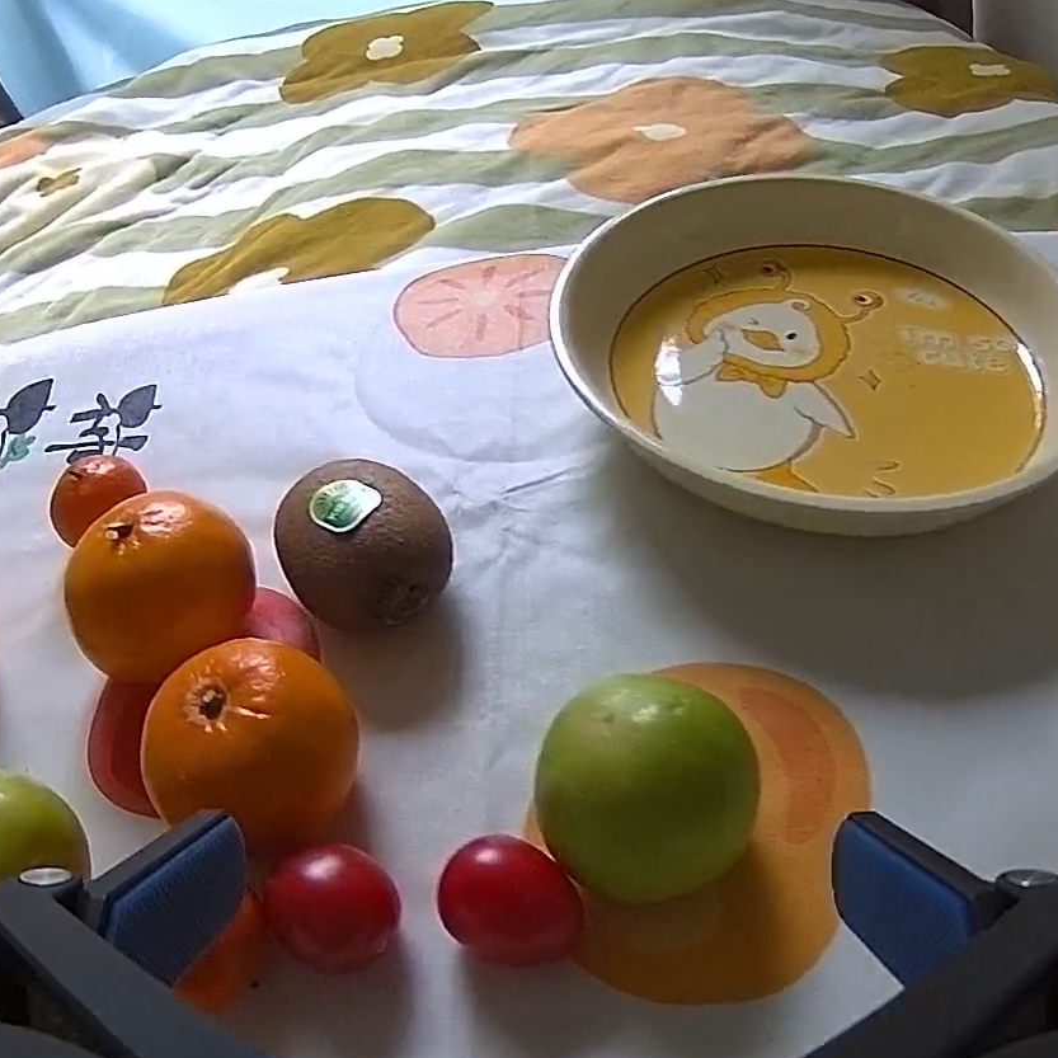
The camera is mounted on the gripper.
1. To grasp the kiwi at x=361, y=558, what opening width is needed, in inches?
I'd put it at 1.9 inches.
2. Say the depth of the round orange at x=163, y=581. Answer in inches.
10.2 inches, roughly.
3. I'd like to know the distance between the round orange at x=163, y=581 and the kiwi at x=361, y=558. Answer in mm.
58 millimeters
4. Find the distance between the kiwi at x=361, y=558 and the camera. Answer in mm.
The kiwi at x=361, y=558 sits about 264 millimeters away.
